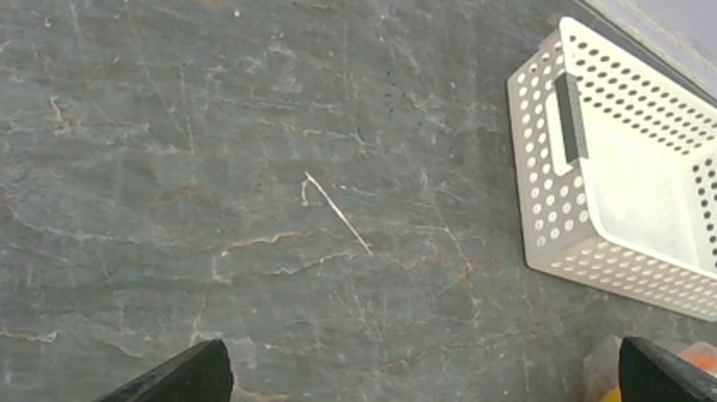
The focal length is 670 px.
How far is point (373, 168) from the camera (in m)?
0.478
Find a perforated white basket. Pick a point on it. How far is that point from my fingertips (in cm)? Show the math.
Where the fingertips would meet: at (420, 353), depth ≈ 14.9 cm
Perforated white basket: at (644, 195), depth ≈ 69.2 cm
Forward = object depth − fingertip depth = 69.2 − 14.9 = 54.3 cm
Right of the fingertips ≈ 22.3 cm
Down from the fingertips ≈ -9.3 cm
Distance = √(forward² + right² + down²) = √(54.3² + 22.3² + (-9.3)²) = 59.4 cm
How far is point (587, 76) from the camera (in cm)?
61.7
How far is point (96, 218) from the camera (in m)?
0.346
